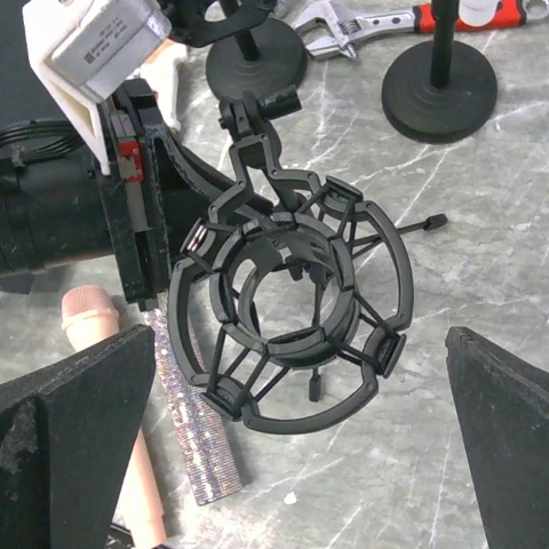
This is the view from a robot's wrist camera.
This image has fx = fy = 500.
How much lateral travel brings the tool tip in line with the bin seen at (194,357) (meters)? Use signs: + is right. Not visible
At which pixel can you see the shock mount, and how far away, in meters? (255,149), 0.210 m
